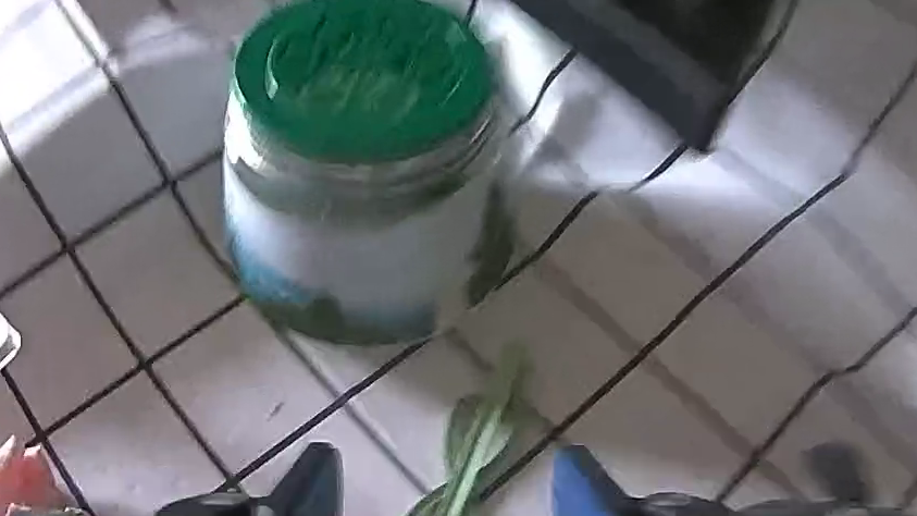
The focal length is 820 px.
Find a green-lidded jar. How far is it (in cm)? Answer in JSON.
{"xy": [368, 221], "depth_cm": 18.3}
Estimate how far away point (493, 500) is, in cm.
20.9
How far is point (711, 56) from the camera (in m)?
0.154
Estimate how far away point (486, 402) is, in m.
0.220
